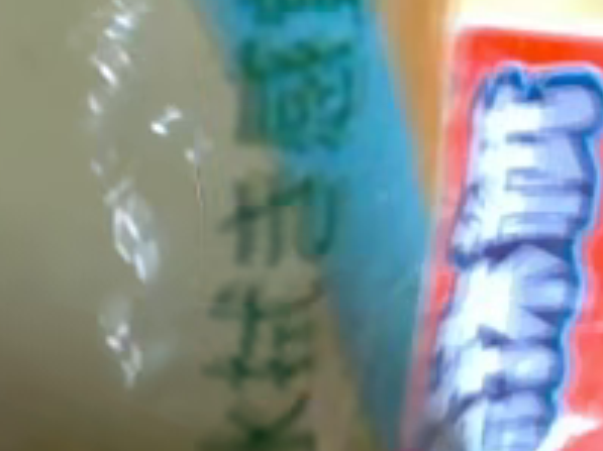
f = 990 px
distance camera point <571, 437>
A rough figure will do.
Estimated at 100mm.

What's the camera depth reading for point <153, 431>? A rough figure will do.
Maybe 81mm.

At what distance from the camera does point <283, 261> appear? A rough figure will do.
That's 81mm.

